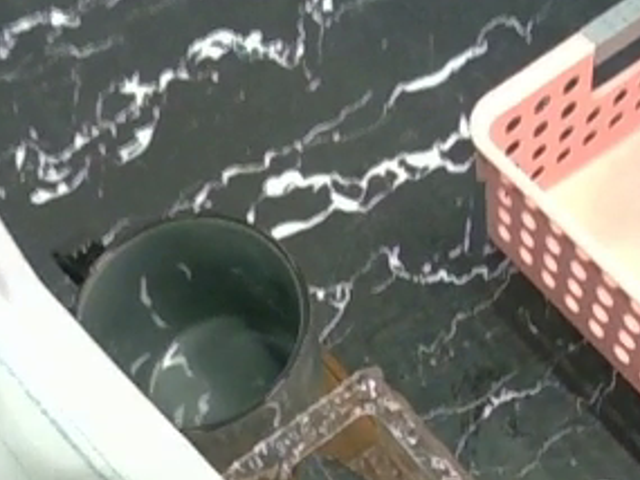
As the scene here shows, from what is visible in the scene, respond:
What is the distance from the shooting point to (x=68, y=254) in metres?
0.508

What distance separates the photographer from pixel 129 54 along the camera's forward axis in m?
0.575

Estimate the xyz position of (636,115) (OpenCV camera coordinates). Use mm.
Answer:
(143, -56, 491)

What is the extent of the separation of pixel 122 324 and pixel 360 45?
0.786 feet

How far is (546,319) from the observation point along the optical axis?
0.461m

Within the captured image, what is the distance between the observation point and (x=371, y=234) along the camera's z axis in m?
0.495

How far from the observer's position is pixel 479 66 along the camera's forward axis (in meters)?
0.539

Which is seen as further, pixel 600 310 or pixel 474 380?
pixel 474 380

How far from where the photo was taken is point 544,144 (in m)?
0.459

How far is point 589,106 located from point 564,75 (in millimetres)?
36

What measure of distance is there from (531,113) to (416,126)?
100mm

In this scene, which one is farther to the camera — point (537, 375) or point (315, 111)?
point (315, 111)

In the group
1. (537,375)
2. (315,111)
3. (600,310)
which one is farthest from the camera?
(315,111)

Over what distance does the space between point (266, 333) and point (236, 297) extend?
2.6cm

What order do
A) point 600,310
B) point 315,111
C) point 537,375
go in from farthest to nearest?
1. point 315,111
2. point 537,375
3. point 600,310

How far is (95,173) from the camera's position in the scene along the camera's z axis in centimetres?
53.5

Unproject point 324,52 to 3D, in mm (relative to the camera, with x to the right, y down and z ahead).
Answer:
(0, -101, 557)

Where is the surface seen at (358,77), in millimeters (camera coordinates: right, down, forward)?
(18, -86, 546)

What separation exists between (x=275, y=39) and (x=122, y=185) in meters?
0.121

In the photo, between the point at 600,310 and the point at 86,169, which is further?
the point at 86,169

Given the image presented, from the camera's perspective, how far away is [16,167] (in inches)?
21.46

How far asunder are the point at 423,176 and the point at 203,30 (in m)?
0.164

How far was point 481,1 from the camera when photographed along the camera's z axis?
22.06 inches
